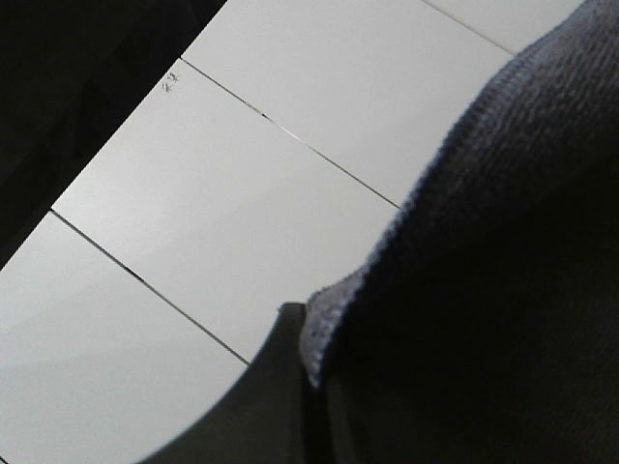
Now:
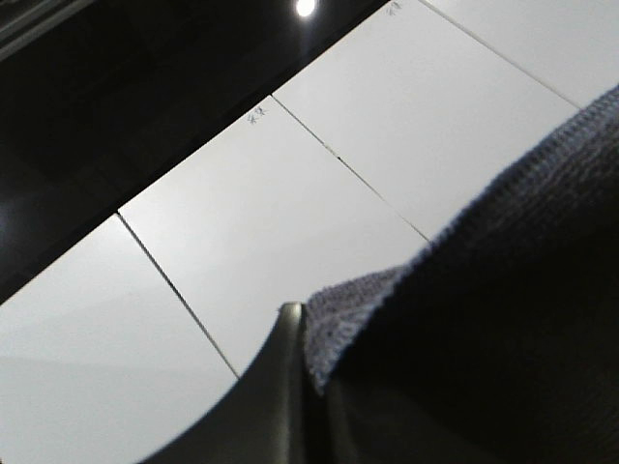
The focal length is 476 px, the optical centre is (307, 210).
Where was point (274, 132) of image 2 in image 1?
[193, 98]
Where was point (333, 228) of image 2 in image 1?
[272, 186]
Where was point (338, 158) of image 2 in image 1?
[263, 115]
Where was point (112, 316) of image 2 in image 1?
[78, 311]
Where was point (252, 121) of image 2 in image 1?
[167, 89]
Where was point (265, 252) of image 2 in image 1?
[213, 221]
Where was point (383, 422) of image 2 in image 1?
on the gripper
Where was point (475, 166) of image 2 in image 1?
[390, 104]
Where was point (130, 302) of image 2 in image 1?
[92, 294]
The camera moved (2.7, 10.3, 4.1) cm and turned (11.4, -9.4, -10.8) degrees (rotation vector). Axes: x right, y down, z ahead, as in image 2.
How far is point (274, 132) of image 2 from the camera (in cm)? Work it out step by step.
Match in image 1: (193, 98)
Lens distortion: small
With the camera's turn undone = (193, 98) rotated by (-11.4, 9.4, 10.8) degrees = (288, 185)
Disparity in y = 185 - 132 = 53 px
Pixels from centre = 185 - 210 = -25 px
Depth = (focal length * move down - pixels from centre * move ahead) / disparity = (476 * 10.3 - (-25) * 4.1) / 53 = (4902.8 - (-102.5)) / 53 = 5005.3 / 53 = 94.4 cm
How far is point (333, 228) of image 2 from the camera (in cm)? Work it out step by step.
Match in image 1: (272, 186)
Lens distortion: small
With the camera's turn undone = (272, 186) rotated by (-11.4, 9.4, 10.8) degrees = (346, 282)
Disparity in y = 282 - 228 = 54 px
Pixels from centre = 282 - 210 = 72 px
Depth = (focal length * move down - pixels from centre * move ahead) / disparity = (476 * 10.3 - 72 * 4.1) / 54 = (4902.8 - 295.2) / 54 = 4607.6 / 54 = 85.3 cm
